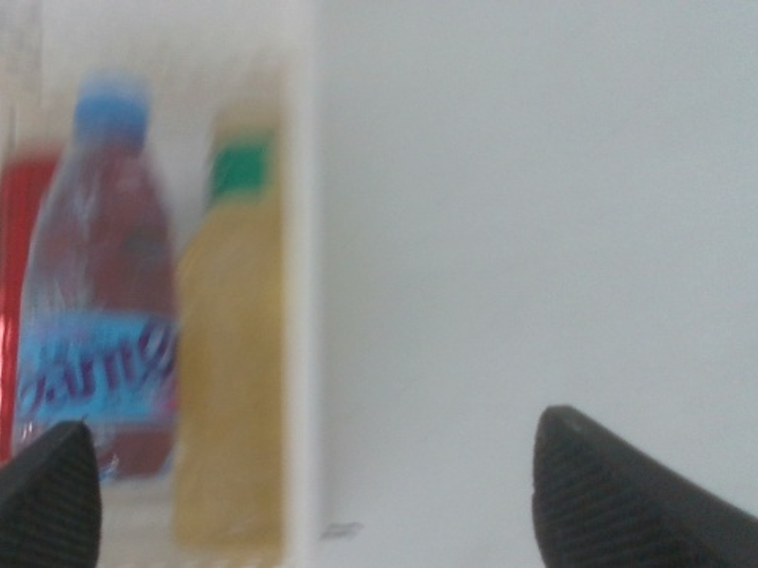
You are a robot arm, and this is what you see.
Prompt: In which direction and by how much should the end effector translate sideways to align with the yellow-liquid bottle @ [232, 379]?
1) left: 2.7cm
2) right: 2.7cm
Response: 1

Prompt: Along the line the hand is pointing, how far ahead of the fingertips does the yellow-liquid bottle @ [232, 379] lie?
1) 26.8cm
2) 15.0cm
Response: 2

